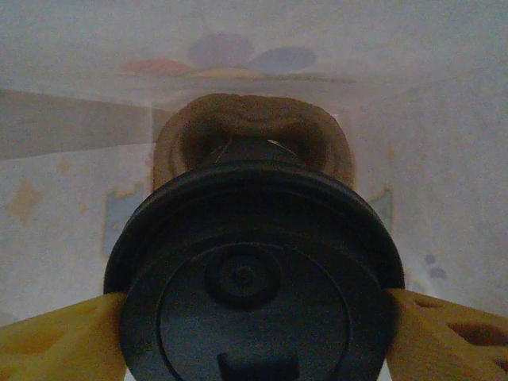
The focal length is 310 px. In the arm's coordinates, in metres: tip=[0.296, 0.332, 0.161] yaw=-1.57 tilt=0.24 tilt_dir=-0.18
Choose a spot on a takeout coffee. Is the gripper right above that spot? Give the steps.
Takeout coffee: at (254, 286)
Spot straight below the gripper: (255, 309)
Offset right in the picture ≈ -0.001 m
Offset up in the picture ≈ 0.015 m
Picture right, in the arm's axes = (cos(yaw), sin(yaw)) = (cos(-1.57), sin(-1.57)) = (0.001, -1.000)
Picture up, in the arm's axes = (-sin(yaw), cos(yaw)) = (1.000, 0.001)
Move = offset right × picture right + offset up × picture up = -0.001 × (0.001, -1.000) + 0.015 × (1.000, 0.001) = (0.015, 0.001) m
New position = tip + move = (0.296, 0.332) + (0.015, 0.001) = (0.311, 0.333) m
Length of the move = √(0.015² + 0.001²) = 0.015 m
Lined up (within 0.02 m)? 0.015 < 0.02, so yes
